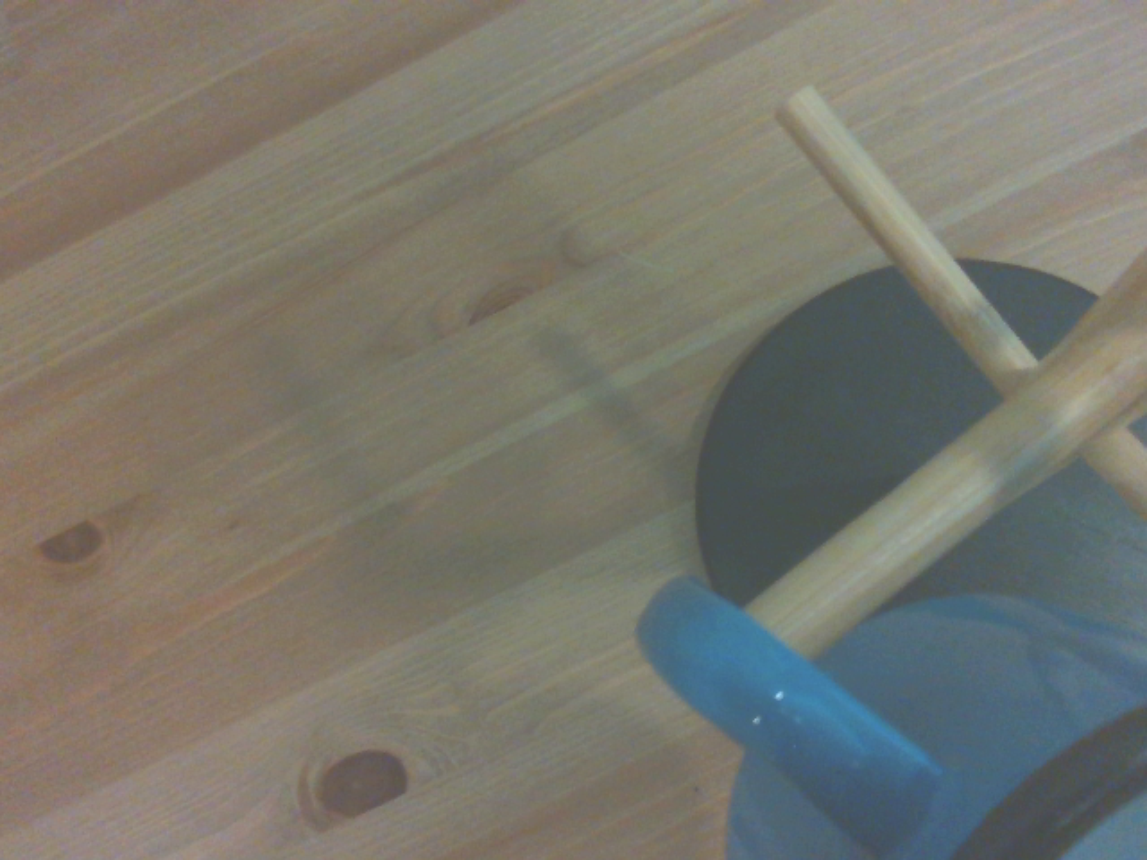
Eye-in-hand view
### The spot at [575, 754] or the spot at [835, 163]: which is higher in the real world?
Of the spot at [575, 754] and the spot at [835, 163], the spot at [835, 163] is higher.

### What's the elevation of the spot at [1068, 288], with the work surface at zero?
The spot at [1068, 288] is 1.6 centimetres above the work surface.

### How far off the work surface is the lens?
The lens's height over the work surface is 36.2 centimetres.

